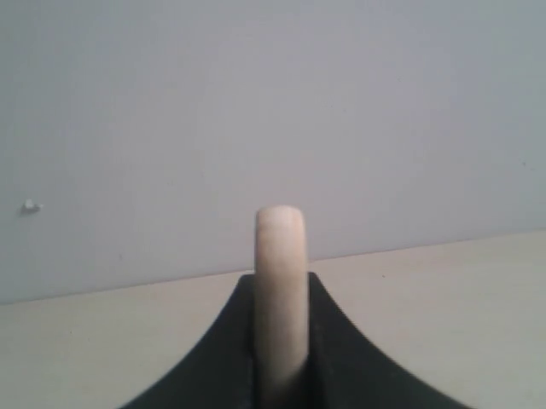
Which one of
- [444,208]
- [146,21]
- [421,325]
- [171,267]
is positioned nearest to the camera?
[421,325]

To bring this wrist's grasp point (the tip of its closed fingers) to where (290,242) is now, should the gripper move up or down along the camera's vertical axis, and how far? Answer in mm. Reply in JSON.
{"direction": "up", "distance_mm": 22}

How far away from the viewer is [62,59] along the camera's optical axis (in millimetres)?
433

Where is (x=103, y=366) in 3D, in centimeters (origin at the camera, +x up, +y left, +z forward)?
(-16.9, 15.9, 40.2)

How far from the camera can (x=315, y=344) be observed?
0.287 feet

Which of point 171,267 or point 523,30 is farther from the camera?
point 171,267

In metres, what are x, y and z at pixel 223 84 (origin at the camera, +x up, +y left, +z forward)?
(0.104, 0.049, 0.423)

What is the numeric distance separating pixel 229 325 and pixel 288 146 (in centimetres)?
35.6

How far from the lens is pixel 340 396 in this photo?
6.6cm

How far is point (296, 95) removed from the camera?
420 millimetres

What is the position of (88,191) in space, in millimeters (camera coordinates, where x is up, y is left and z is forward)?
(-4, 211, 487)

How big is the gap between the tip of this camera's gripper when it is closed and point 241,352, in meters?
0.038

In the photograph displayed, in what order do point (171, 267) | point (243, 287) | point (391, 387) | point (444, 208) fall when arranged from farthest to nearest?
point (171, 267) > point (444, 208) > point (243, 287) > point (391, 387)

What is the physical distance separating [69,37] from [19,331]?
33.6cm

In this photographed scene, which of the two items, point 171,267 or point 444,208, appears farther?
point 171,267

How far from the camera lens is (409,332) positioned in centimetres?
35.5

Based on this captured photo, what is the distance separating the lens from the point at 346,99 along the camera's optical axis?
1.364 ft

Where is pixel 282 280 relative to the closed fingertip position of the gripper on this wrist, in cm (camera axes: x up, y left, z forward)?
(1.5, -0.1, -3.4)

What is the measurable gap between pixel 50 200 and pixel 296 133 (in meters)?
0.299

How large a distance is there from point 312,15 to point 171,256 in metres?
0.313

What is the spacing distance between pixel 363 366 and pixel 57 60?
459 millimetres

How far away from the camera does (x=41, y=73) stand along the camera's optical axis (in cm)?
44.1

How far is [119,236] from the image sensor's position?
1.657 feet

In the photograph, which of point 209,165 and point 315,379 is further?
point 209,165

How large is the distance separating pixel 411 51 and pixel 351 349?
1.203 ft

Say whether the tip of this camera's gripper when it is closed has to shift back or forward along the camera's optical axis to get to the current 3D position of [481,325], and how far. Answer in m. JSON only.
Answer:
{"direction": "forward", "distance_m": 0.225}

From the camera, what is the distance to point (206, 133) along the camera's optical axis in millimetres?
445
